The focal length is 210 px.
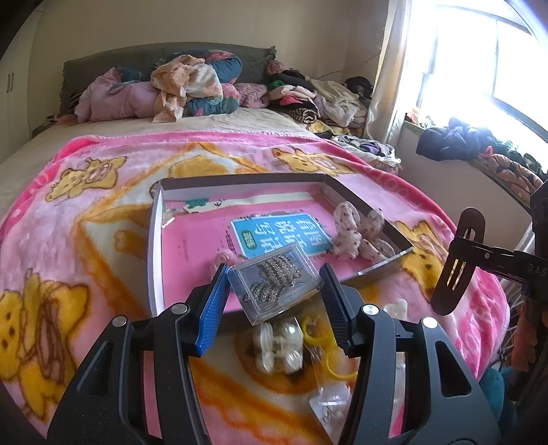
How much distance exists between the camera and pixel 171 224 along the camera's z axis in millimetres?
258

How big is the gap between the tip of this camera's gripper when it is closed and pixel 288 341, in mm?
58

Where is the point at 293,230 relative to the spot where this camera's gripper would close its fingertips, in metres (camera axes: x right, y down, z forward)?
(0.027, -0.018, 0.157)

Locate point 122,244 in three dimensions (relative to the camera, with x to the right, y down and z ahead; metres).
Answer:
(-0.184, 0.032, 0.209)

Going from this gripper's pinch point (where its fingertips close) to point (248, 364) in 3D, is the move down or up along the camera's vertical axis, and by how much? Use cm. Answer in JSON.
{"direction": "down", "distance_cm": 8.2}

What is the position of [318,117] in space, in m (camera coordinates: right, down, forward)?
(0.369, -0.835, 1.586)

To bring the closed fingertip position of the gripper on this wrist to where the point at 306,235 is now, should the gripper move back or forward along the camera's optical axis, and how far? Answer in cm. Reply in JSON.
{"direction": "forward", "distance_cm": 15.3}

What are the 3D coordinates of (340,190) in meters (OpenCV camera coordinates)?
(0.121, -0.049, 0.369)

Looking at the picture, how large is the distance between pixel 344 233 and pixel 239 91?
5.220 feet

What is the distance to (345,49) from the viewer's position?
6.203ft

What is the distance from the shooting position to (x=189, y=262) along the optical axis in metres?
0.213

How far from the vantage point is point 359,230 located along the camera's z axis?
0.904 ft

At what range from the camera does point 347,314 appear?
0.074 meters

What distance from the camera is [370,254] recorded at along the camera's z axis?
243 mm

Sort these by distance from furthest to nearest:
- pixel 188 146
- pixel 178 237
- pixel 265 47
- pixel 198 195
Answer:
pixel 265 47
pixel 188 146
pixel 198 195
pixel 178 237

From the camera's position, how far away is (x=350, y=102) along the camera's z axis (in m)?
1.567

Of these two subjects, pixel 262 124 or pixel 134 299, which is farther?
pixel 262 124

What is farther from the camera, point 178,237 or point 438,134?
point 438,134

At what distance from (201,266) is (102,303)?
0.388ft

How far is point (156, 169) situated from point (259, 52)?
6.398 ft

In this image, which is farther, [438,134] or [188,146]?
[438,134]

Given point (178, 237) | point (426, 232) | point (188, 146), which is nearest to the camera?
point (178, 237)

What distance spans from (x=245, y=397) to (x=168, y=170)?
16.03 inches

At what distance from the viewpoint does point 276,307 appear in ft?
0.304

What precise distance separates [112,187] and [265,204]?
0.956 ft

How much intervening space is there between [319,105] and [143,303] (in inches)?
70.22

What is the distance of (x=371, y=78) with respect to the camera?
64.16 inches
